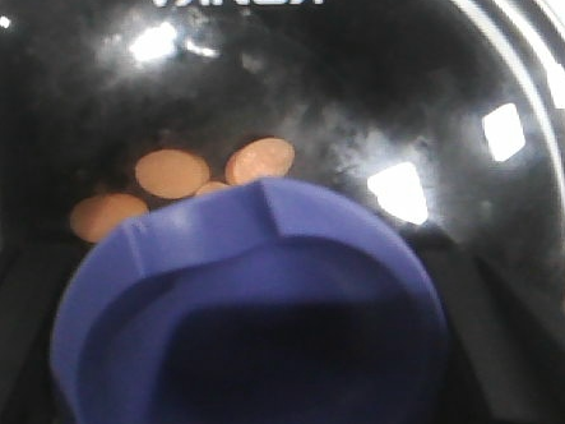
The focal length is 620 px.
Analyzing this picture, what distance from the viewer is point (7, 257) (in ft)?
0.308

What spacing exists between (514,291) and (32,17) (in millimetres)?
103

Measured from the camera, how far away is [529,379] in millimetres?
84

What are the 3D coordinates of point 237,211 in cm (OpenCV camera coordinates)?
(-0.6, 0.0, 8.2)

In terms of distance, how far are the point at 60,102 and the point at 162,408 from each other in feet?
0.233

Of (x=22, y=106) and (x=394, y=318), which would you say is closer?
(x=394, y=318)

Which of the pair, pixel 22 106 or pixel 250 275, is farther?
pixel 22 106

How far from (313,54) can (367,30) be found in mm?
13

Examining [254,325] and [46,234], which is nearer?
[254,325]

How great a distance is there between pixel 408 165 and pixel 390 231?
5.5 centimetres

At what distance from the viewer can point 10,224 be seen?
13.4cm

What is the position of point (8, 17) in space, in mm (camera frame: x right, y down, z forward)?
(-56, -40, 122)

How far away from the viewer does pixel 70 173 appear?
0.134m

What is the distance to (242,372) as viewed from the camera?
8.7 cm

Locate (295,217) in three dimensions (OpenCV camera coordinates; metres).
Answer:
(0.002, 0.001, 0.081)

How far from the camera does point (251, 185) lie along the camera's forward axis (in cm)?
8.3

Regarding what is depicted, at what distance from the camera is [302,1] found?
0.131 meters

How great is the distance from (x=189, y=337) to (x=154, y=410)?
0.037ft

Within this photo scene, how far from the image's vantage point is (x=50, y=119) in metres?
0.130

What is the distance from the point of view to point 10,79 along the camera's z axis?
4.95 inches
